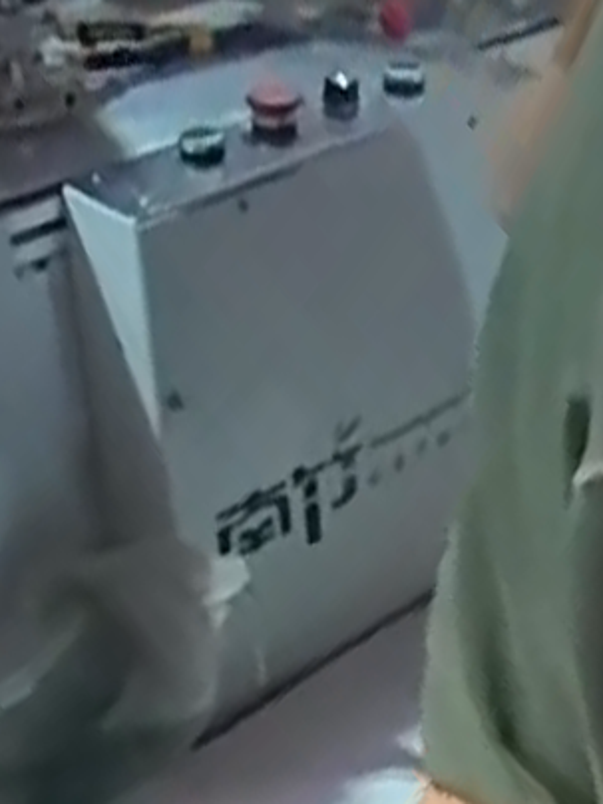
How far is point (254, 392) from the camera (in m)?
0.966
